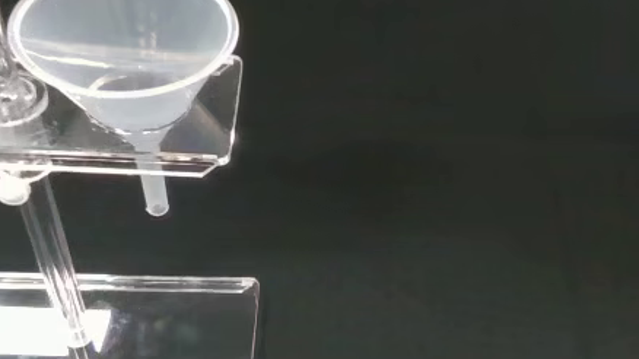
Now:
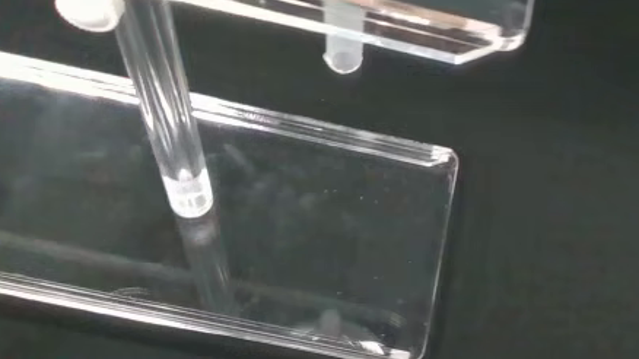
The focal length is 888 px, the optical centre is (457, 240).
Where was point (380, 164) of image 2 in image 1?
[206, 296]
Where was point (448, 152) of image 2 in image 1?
[252, 280]
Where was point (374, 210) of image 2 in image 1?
[205, 323]
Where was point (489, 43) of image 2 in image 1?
[214, 163]
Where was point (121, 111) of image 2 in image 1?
[22, 293]
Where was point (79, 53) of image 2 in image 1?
out of view
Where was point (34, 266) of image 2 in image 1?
out of view
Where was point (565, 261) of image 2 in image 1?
[340, 332]
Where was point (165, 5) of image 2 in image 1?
[50, 193]
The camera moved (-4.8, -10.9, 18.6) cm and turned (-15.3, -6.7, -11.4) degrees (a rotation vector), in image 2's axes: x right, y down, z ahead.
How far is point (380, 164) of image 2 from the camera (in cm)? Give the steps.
Same point in image 1: (206, 296)
Lens distortion: small
Without the rotation = (206, 296) rotated by (15.3, 6.7, 11.4) degrees = (328, 18)
Parallax in y = 18 - 164 = -146 px
Pixels from centre = 18 - 240 = -222 px
Depth = (focal length * move down - pixels from centre * move ahead) / parallax = (888 * (-10.9) - (-222) * 18.6) / (-146) = (-9679.2 - (-4129.2)) / (-146) = -5550 / (-146) = 38.0 cm
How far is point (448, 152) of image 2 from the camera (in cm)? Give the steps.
Same point in image 1: (252, 280)
Lens distortion: small
Without the rotation = (252, 280) rotated by (15.3, 6.7, 11.4) degrees = (374, 11)
Parallax in y = 11 - 152 = -141 px
Pixels from centre = 11 - 240 = -229 px
Depth = (focal length * move down - pixels from centre * move ahead) / parallax = (888 * (-10.9) - (-229) * 18.6) / (-141) = (-9679.2 - (-4259.4)) / (-141) = -5419.8 / (-141) = 38.4 cm
